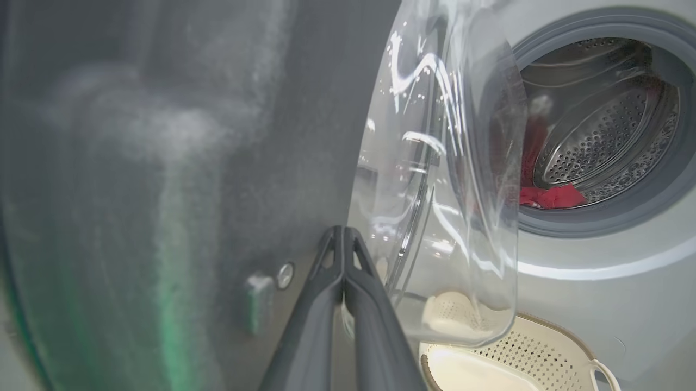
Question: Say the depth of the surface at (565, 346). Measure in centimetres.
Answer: 47.6 cm

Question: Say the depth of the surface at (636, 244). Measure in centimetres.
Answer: 39.6 cm

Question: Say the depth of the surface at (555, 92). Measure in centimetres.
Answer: 38.8 cm

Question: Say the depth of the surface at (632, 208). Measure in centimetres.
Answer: 37.9 cm

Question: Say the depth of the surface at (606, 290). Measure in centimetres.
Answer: 44.0 cm

